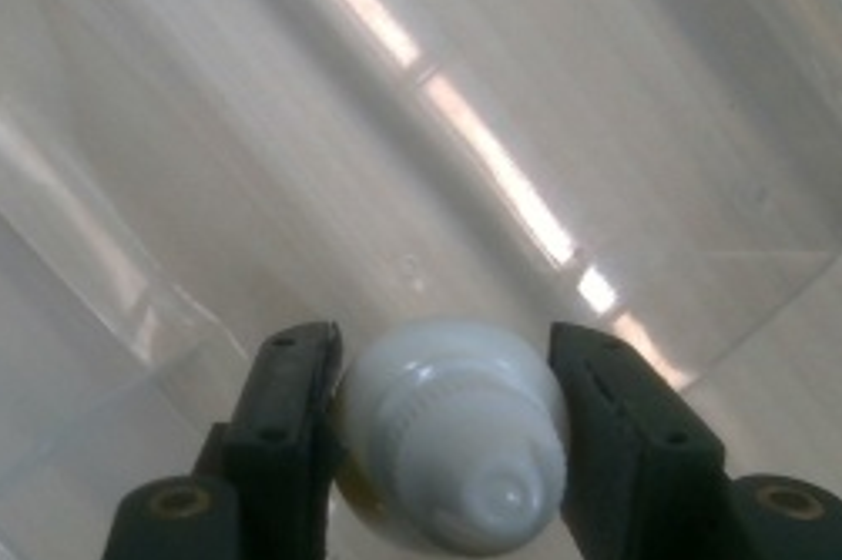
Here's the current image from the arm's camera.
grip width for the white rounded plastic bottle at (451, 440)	27 millimeters
